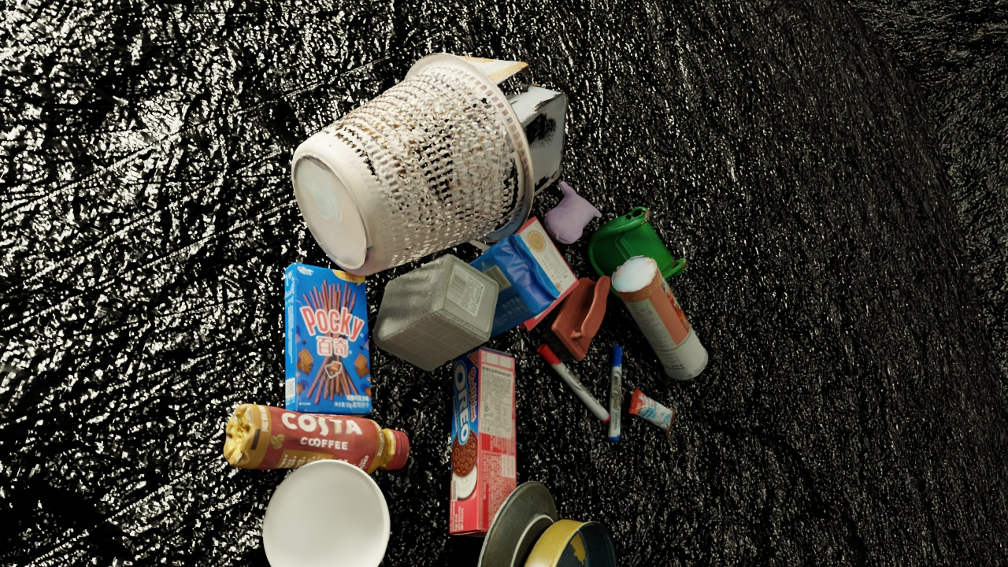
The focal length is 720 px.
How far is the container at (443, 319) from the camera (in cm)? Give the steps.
Opposite edges: (377, 312), (495, 312)
Real span across the line of sight ≈ 13.1 cm
Span in the image = 495 − 377 = 118 px
Depth = focal length × real span / span in the image = 720 × 13.1 / 118 = 79.9 cm
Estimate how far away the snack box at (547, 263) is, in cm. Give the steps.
Opposite edges: (532, 217), (531, 329)
Real span across the line of sight ≈ 14.9 cm
Span in the image = √((532 − 531)² + (329 − 217)²) = 112 px
Depth = focal length × real span / span in the image = 720 × 14.9 / 112 = 95.8 cm
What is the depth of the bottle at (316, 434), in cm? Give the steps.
Opposite edges: (226, 434), (409, 446)
Real span across the line of sight ≈ 17.7 cm
Span in the image = √((409 − 226)² + (446 − 434)²) = 183 px
Depth = focal length × real span / span in the image = 720 × 17.7 / 183 = 69.6 cm
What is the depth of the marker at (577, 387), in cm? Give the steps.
Opposite edges: (539, 345), (607, 421)
Real span across the line of sight ≈ 13.9 cm
Span in the image = √((607 − 539)² + (421 − 345)²) = 102 px
Depth = focal length × real span / span in the image = 720 × 13.9 / 102 = 98.1 cm
